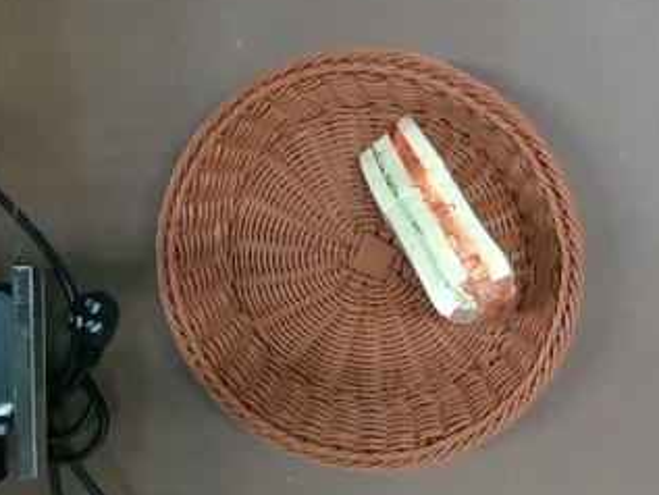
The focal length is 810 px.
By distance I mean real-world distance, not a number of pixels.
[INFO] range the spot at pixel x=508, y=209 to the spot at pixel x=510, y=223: 0.4 inches
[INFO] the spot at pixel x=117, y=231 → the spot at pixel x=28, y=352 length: 4.3 inches
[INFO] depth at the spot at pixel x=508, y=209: 22.1 inches
